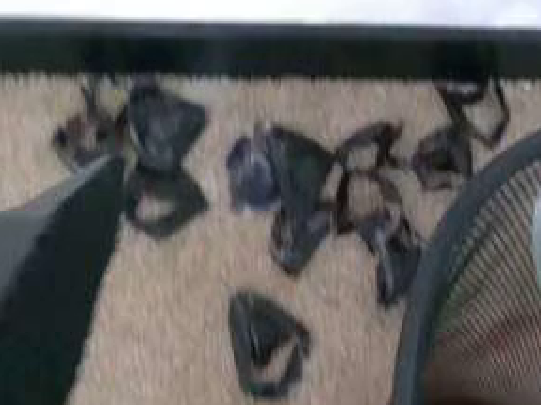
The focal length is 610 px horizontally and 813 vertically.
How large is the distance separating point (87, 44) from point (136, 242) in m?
0.13

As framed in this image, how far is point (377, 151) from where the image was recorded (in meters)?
0.54

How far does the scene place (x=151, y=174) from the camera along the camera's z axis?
0.51 m

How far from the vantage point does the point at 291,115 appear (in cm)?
54.3

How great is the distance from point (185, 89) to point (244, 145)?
0.215 feet

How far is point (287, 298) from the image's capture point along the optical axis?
1.577 ft

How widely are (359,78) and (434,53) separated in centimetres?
6.9

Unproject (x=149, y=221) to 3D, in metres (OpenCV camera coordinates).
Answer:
(-0.095, 0.011, 0.492)

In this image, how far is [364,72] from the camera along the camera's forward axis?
0.56m

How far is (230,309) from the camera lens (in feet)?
1.54

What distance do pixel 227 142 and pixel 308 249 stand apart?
0.10 m

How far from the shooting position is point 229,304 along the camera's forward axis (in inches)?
18.59

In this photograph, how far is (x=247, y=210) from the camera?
1.656 ft

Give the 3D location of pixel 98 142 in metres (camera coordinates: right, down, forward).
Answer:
(-0.142, -0.038, 0.514)

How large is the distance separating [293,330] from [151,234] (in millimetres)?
125

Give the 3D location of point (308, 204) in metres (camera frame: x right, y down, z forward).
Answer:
(0.032, 0.001, 0.513)

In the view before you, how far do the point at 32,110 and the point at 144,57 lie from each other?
0.10 metres

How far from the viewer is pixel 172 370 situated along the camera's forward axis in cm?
45.0
